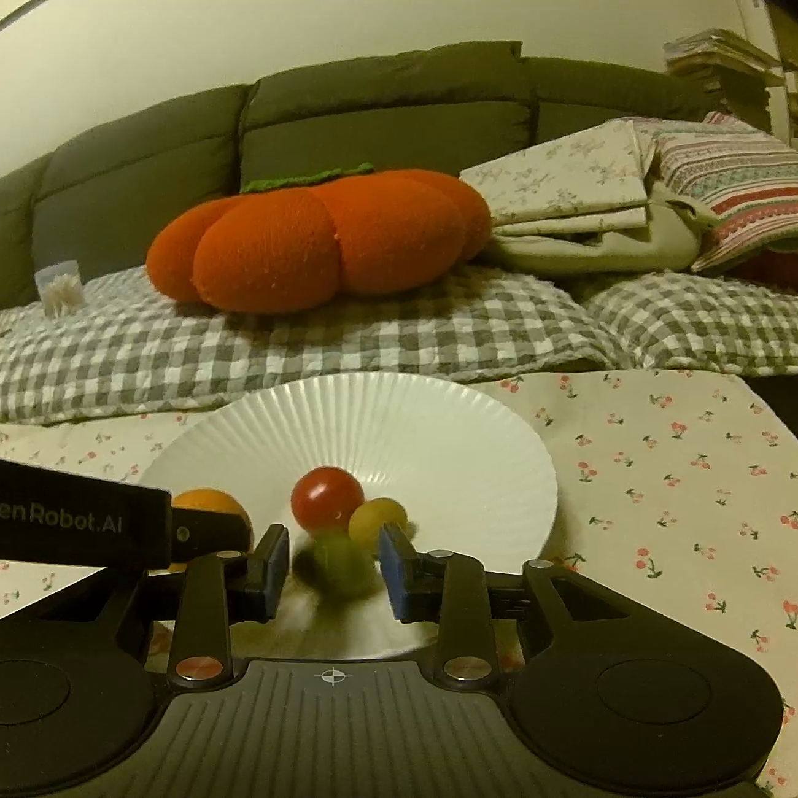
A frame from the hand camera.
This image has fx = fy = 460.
Is the orange knitted pumpkin cushion @ (x=284, y=250) less likely than the red fruit @ (x=325, y=497) to fit entirely within the robot hand?
Yes
If both were moved onto an empty tray, which would take up less of its surface, the orange knitted pumpkin cushion @ (x=284, y=250) or the red fruit @ (x=325, y=497)?
The red fruit
